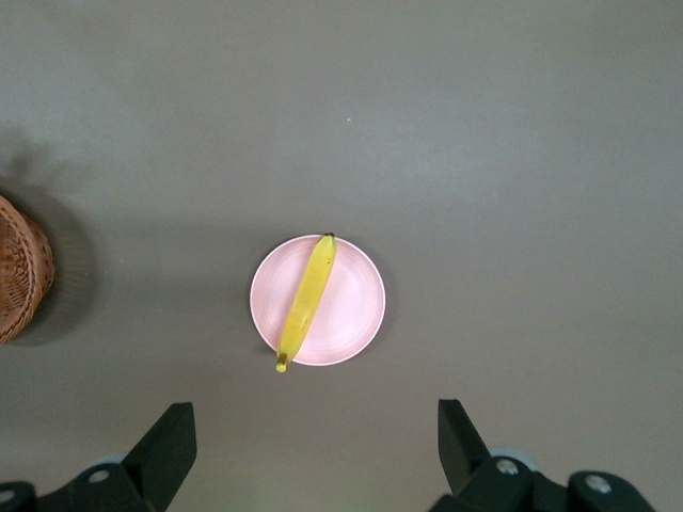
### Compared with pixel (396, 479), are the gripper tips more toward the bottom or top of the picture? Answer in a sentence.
The gripper tips are nearer the top of the picture than pixel (396, 479).

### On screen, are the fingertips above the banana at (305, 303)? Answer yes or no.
No.

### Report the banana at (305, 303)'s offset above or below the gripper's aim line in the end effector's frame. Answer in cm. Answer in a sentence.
The up/down move of the end effector in its own frame that lines it up with the banana at (305, 303) is 5.4 cm down.

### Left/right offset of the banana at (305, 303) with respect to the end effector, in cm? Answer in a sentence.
To be in line with the banana at (305, 303), the fingertips should slide 4.0 cm left.

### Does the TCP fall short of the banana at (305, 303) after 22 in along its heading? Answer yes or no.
No

